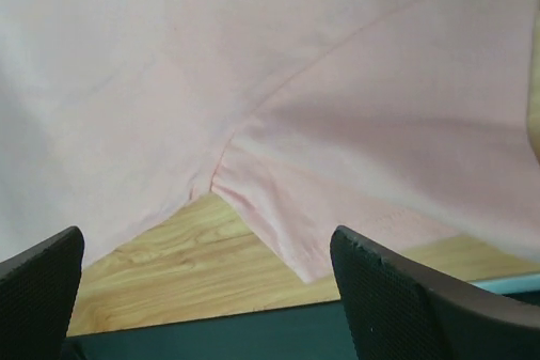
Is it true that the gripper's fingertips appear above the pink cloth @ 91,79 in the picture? no
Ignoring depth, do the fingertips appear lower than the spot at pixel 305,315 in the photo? no
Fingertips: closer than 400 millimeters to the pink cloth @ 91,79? yes
